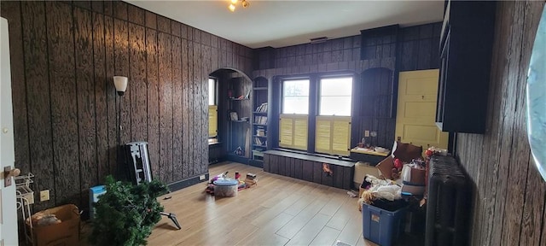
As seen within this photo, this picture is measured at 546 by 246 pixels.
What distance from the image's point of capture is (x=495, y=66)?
3.93ft

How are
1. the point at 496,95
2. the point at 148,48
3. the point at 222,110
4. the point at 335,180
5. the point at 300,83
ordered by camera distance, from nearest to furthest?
the point at 496,95 → the point at 148,48 → the point at 335,180 → the point at 300,83 → the point at 222,110

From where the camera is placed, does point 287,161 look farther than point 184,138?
Yes

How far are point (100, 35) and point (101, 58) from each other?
271mm

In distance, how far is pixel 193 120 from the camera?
4023 millimetres

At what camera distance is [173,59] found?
11.9ft

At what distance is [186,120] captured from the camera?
3.91m

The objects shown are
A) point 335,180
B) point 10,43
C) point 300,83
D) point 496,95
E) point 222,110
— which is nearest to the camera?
point 496,95

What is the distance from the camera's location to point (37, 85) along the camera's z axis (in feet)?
7.83

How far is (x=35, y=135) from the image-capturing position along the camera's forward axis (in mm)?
2389

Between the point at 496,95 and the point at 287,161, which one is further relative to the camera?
the point at 287,161

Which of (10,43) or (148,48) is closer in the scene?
(10,43)

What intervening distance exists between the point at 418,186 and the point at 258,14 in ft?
9.45

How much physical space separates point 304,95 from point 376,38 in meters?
1.65

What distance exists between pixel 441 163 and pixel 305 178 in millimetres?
2554

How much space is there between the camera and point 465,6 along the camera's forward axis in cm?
128

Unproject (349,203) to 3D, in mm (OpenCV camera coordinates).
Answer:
(1074, 1134, 3340)

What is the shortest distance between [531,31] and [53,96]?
11.8 ft

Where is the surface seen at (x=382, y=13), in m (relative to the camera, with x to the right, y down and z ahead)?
(1.50, -1.50, 3.24)

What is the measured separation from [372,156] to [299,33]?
2.41 m

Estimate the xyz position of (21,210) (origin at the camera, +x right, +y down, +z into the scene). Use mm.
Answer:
(-2429, 846, 2297)

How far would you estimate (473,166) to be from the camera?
154cm

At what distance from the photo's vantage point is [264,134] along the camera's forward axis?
5.33m
